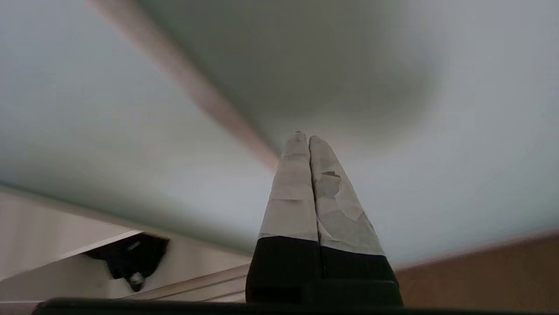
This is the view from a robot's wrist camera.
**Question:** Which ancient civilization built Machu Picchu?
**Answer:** the Inca

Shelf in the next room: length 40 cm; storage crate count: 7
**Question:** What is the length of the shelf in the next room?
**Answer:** 40 cm

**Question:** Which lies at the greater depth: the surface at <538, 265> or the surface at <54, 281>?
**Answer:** surface at <54, 281>

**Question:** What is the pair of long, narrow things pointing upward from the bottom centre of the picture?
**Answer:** gripper fingers

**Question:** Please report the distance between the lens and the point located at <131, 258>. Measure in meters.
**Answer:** 0.918

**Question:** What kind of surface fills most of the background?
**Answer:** a smooth, pale surface

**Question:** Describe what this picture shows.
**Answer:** A gripper with two pale, wrapped-looking fingers points toward blurry, pale flat surfaces, with a dark object at the lower left and a brown area at the lower right.

